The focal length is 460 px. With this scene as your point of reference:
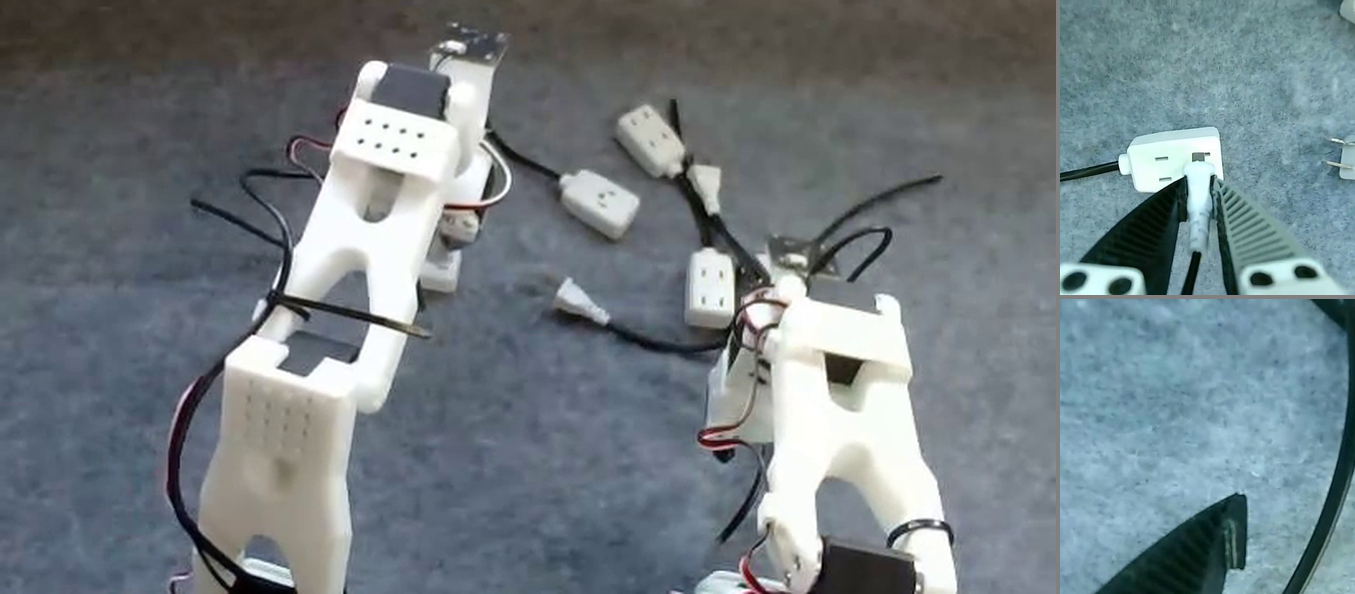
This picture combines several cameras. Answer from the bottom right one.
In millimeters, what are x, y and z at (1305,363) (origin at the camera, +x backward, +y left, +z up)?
(-120, -26, 22)

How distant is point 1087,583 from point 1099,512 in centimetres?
3.7

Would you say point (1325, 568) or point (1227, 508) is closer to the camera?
point (1227, 508)

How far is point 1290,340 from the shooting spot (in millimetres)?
117

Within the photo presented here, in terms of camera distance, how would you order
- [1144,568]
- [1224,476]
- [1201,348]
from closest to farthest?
[1144,568] < [1201,348] < [1224,476]

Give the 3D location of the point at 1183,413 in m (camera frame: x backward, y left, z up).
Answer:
(-0.135, 0.007, 0.009)

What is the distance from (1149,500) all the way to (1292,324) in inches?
2.94

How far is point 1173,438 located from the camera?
14.1 cm

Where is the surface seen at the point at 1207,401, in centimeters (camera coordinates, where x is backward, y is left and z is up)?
(-13.2, 0.0, 1.3)

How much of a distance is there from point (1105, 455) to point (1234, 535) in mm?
53

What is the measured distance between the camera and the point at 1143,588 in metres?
0.095

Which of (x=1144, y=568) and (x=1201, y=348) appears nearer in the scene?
(x=1144, y=568)

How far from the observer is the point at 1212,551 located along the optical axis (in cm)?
10.6

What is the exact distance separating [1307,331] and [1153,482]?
0.068 meters

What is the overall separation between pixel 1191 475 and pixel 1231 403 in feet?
0.097

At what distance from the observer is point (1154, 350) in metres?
0.125

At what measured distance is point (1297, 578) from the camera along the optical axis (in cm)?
15.9

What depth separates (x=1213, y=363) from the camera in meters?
0.124

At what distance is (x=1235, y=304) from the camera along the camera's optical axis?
0.114 metres

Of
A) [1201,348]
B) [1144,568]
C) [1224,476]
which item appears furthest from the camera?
[1224,476]

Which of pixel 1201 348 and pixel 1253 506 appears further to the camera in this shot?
pixel 1253 506

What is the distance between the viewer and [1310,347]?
0.117 m
